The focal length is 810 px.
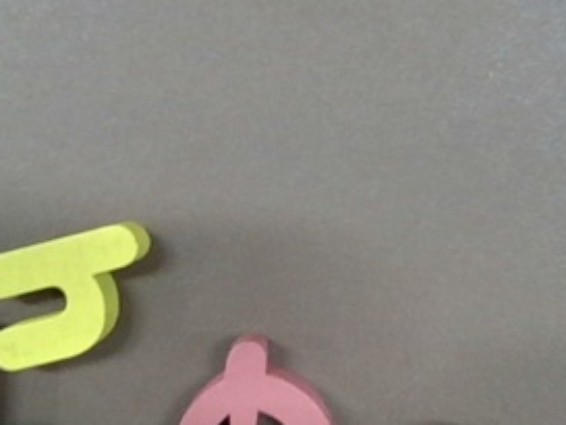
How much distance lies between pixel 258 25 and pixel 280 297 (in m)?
0.055

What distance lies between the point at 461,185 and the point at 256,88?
0.151 feet

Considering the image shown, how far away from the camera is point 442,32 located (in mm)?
159

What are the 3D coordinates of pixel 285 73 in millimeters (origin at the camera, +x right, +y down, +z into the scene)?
(1, -28, 162)

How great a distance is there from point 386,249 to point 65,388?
0.072 m

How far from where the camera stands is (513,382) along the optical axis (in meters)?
0.161

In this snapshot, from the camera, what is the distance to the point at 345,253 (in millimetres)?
163

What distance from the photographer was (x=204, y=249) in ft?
0.544

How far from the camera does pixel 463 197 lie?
160 millimetres

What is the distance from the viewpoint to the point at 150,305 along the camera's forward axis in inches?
6.60

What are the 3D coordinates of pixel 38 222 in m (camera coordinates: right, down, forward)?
(-0.050, 0.002, 0.169)

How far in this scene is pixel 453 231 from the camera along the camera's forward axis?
0.528ft

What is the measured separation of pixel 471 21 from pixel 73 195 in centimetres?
8.9

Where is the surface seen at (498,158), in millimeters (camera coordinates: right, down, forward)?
(44, -11, 159)

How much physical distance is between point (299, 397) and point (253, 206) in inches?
1.52

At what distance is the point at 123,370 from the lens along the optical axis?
0.169 m

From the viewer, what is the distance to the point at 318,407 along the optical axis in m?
0.156
